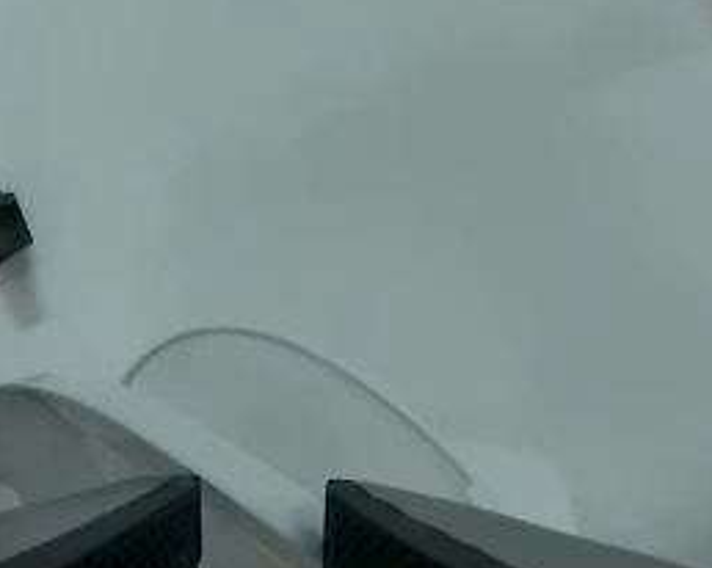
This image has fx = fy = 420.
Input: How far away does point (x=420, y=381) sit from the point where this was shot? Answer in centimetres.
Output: About 51.6 centimetres
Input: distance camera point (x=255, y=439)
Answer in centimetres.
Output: About 22.5 centimetres
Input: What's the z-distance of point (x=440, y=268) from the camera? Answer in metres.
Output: About 0.466 metres
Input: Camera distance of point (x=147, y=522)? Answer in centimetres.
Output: About 7.6 centimetres
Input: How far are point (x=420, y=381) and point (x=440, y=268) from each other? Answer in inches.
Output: About 5.7 inches
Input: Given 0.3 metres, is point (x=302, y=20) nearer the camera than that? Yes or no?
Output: No
